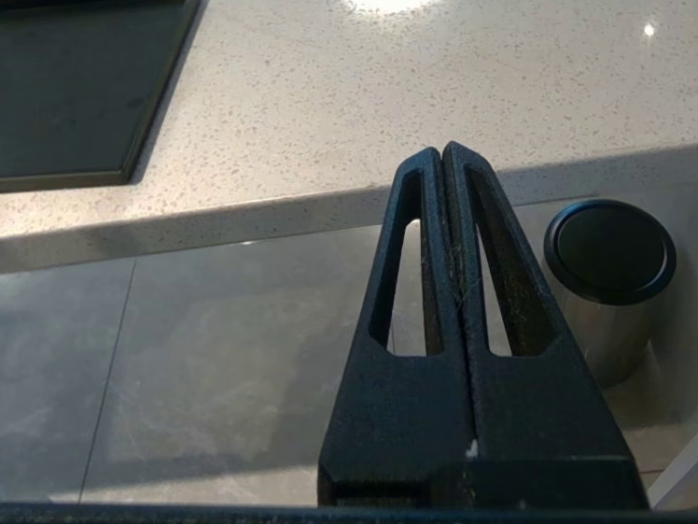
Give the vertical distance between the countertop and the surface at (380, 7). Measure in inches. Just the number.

0.0

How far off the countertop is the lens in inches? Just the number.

11.4

